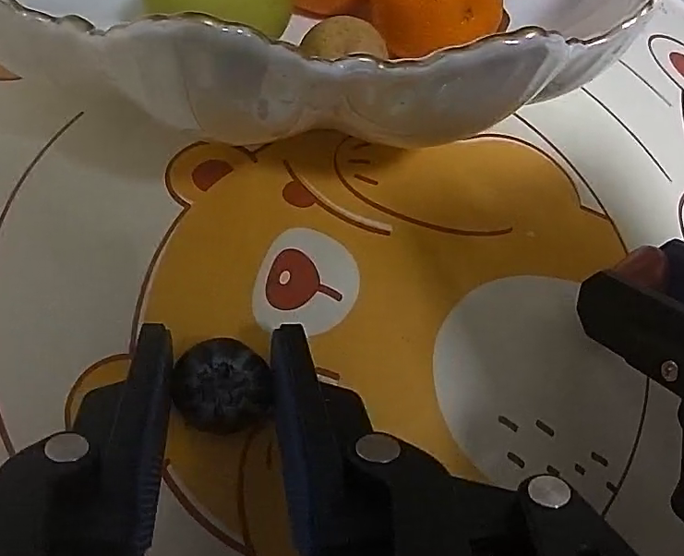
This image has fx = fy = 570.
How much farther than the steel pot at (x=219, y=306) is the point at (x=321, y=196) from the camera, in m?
Steel pot not visible

I need to know which is nearer the camera, the dark berry or the point at (x=137, y=411).
The point at (x=137, y=411)

